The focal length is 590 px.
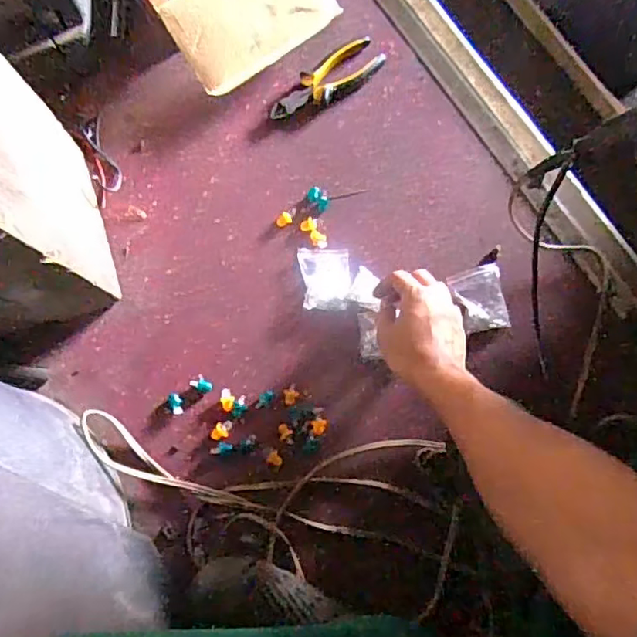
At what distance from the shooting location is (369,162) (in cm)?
73.0

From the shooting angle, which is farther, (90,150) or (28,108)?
(90,150)

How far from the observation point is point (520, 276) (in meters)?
0.687

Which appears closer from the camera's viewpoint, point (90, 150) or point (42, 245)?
point (42, 245)

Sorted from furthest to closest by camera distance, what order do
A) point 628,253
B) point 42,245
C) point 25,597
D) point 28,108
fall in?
point 628,253 → point 28,108 → point 42,245 → point 25,597

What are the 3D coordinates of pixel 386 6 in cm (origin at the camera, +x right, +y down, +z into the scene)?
(8.7, -40.1, 75.7)

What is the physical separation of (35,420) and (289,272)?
0.311 m

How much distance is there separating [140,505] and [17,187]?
362 millimetres

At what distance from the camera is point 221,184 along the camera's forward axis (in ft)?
2.366

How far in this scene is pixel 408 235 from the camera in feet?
2.326

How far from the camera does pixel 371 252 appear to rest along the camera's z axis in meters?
0.703

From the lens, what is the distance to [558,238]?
0.699m

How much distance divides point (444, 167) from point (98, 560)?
56.7 cm

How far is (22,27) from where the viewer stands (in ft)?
2.061

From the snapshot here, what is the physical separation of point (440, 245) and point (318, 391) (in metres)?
0.227

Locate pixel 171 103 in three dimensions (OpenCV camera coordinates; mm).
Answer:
(-182, -268, 731)

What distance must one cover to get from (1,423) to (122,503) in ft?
0.596

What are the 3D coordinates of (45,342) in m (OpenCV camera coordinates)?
(-0.301, 0.026, 0.648)

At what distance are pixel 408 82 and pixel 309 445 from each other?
0.463 metres

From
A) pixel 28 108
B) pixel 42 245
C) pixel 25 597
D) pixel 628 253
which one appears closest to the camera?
pixel 25 597

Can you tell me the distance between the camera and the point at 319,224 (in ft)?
2.310

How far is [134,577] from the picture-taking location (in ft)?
1.807

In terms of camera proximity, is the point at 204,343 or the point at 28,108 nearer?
the point at 28,108
